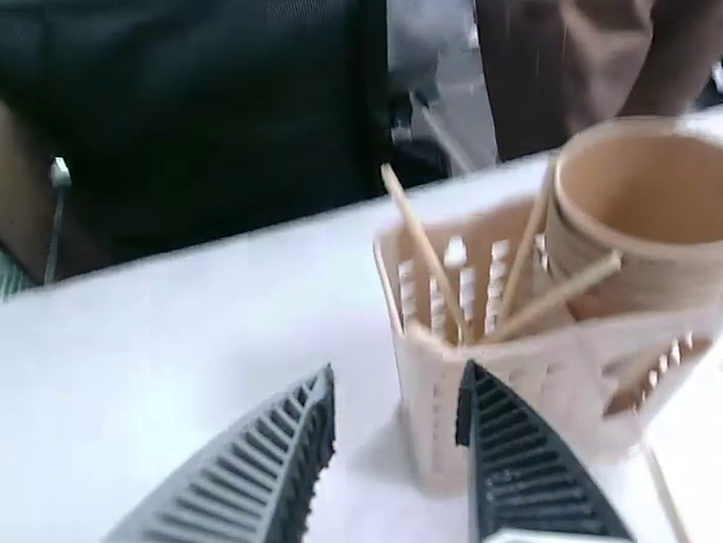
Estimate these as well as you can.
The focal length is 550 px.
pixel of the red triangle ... No red triangle visible.
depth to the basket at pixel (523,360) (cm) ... 22.6
